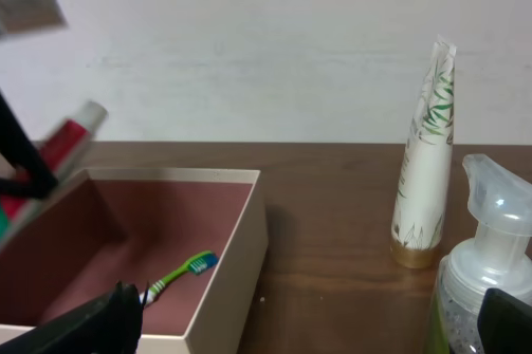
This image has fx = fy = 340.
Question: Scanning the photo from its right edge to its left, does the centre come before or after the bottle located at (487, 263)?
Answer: after

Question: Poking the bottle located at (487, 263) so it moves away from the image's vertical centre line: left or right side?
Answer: left

